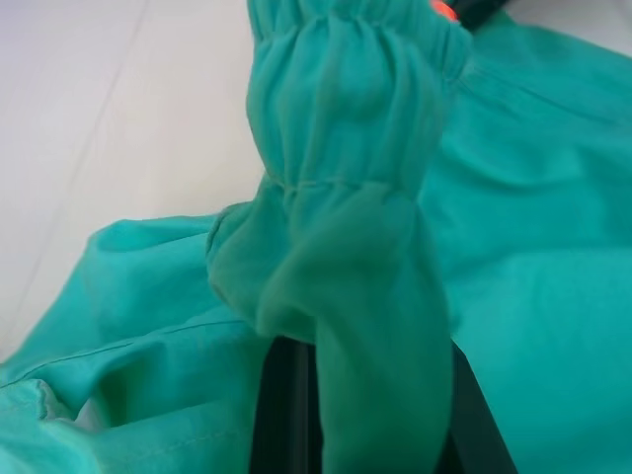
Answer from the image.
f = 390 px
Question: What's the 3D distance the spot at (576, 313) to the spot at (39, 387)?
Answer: 18.1 cm

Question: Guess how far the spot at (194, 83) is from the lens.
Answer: 27.5 cm

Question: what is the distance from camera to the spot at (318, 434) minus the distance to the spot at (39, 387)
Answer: -4.8 cm

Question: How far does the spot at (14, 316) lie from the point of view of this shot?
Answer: 21.3 cm

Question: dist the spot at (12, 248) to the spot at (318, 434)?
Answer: 25.7 cm

